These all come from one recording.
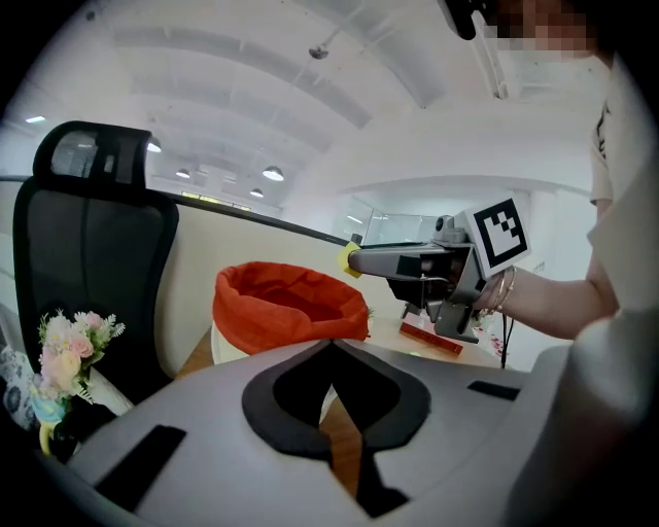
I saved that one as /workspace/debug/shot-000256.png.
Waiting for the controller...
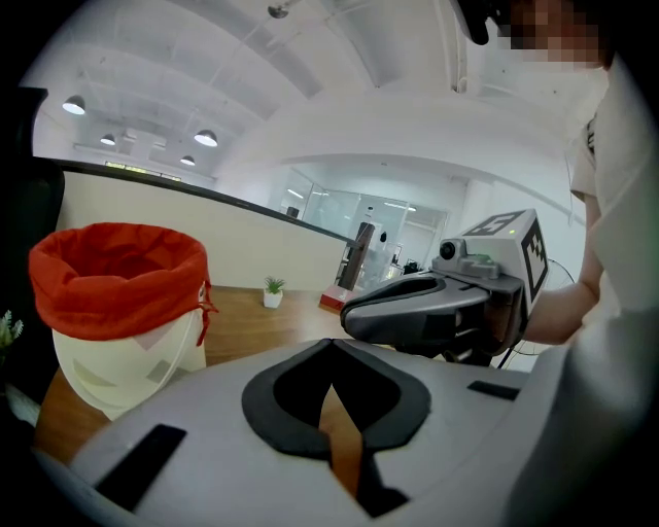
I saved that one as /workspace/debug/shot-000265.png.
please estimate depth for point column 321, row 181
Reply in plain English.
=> I'd estimate 4089 mm.
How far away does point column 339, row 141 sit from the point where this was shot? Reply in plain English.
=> Somewhere near 1985 mm.
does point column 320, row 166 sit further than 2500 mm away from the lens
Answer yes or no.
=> Yes.
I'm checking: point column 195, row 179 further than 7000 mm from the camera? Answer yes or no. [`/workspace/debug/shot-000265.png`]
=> No.
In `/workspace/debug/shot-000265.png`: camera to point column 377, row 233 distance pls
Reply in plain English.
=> Its depth is about 3662 mm.
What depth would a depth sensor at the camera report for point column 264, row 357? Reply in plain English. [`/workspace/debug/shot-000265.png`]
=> Estimated at 73 mm.
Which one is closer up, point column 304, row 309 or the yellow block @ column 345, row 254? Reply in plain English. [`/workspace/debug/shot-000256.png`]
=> Looks like the yellow block @ column 345, row 254.
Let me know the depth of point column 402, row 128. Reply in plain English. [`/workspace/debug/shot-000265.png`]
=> Depth: 1480 mm.
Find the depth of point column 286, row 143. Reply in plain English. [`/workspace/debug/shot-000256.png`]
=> It's about 3473 mm away.
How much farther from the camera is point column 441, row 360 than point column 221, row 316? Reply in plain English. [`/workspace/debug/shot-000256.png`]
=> The gap is 274 mm.
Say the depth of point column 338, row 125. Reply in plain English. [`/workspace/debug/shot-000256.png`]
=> Close to 2838 mm.
